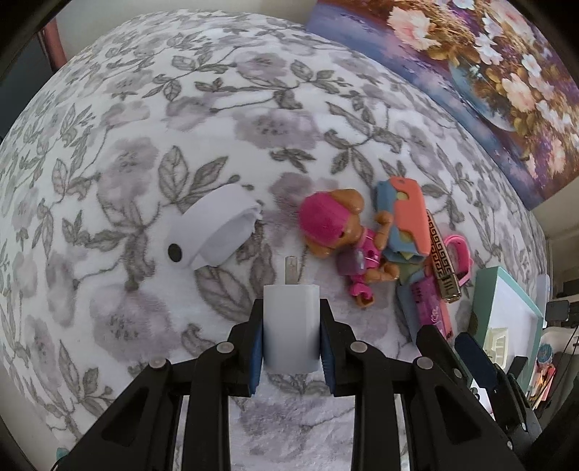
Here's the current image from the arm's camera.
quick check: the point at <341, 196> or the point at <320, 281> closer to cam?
point at <341, 196>
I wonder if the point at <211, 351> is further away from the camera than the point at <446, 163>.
No.
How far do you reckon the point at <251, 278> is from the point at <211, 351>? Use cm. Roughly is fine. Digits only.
7
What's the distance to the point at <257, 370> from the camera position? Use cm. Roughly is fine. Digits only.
8
